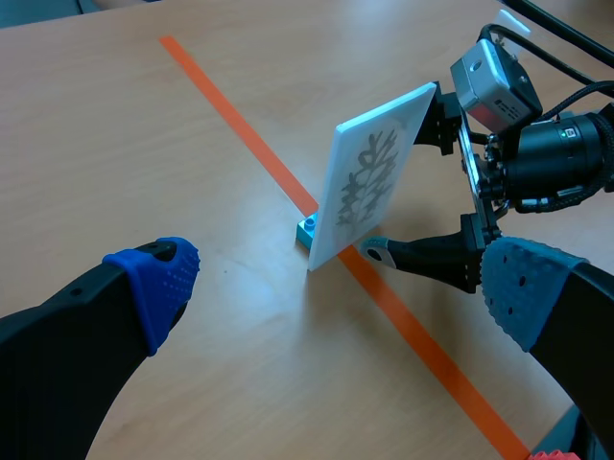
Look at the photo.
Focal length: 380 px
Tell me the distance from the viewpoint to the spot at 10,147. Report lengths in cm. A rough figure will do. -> Roughly 35 cm from the viewpoint.
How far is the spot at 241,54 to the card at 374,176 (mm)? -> Straight line: 295 mm.
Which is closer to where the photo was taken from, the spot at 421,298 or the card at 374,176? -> The card at 374,176 is closest.
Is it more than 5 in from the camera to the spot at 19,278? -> yes
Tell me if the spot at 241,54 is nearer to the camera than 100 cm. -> yes
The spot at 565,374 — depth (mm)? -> 86 mm.
